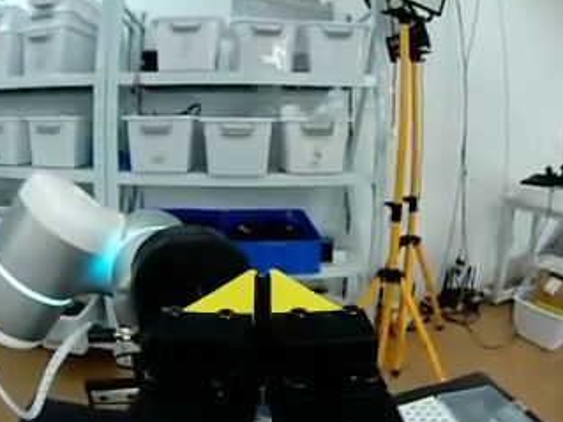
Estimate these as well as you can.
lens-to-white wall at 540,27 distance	2.17 m
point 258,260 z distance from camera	1.52 m
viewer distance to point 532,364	1.51 m
